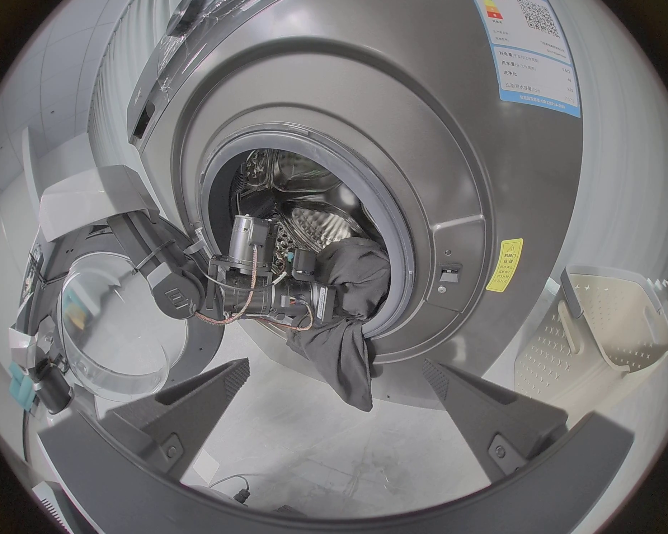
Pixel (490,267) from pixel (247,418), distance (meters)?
0.720
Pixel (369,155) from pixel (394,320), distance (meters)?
0.182
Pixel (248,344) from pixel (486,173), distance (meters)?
0.885
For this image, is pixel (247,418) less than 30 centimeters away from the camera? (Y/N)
N.
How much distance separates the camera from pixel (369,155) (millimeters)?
126
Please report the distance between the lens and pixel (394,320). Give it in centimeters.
21.8
